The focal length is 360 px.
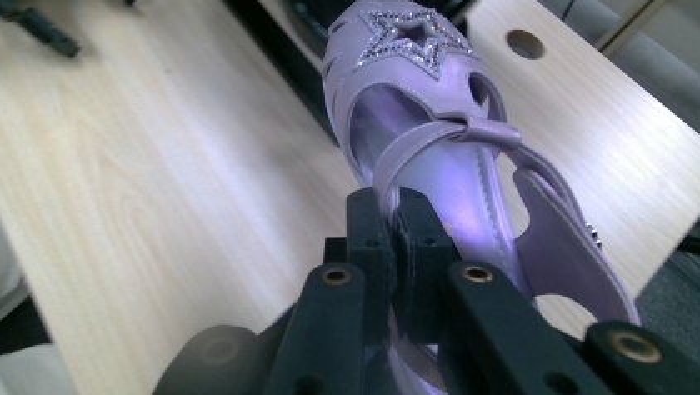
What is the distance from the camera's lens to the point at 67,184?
26.3 cm

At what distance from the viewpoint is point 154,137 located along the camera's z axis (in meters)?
0.291

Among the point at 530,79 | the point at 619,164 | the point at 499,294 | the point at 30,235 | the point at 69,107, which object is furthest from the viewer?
the point at 530,79

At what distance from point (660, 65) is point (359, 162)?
1.822 m

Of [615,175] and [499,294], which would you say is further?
[615,175]

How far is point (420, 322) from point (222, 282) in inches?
7.90

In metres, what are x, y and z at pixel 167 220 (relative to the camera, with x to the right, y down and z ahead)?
(-0.133, 0.017, 0.263)

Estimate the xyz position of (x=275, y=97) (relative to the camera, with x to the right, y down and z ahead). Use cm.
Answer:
(-6.7, -9.0, 32.6)

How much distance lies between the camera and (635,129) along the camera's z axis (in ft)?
1.266

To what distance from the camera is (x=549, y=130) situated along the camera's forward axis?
0.365 m

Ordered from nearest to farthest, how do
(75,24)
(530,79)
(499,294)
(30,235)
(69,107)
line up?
(499,294) < (30,235) < (69,107) < (75,24) < (530,79)

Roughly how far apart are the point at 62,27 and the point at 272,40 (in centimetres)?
18.6

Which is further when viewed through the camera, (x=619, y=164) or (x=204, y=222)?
(x=619, y=164)

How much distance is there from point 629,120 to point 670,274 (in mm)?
1018

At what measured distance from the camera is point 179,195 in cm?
27.3

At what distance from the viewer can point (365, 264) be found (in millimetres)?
77

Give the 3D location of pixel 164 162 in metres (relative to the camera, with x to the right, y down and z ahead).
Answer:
(-0.145, -0.027, 0.283)

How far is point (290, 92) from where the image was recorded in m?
0.331

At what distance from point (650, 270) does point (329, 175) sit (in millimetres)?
292

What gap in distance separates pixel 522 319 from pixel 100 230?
0.281 m

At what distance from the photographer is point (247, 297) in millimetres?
248

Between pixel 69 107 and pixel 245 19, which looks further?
pixel 245 19

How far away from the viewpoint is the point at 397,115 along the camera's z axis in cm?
14.0
